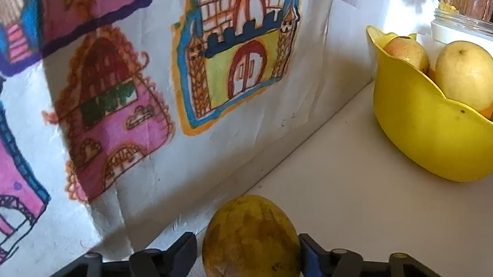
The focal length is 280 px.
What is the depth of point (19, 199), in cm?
6.4
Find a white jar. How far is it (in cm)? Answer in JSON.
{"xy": [450, 26], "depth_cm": 15.8}
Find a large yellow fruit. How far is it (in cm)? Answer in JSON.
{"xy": [252, 246], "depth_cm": 11.4}
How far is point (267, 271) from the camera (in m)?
0.111
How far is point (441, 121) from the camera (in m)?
0.177
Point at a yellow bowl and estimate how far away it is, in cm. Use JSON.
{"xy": [435, 130], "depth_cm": 18.8}
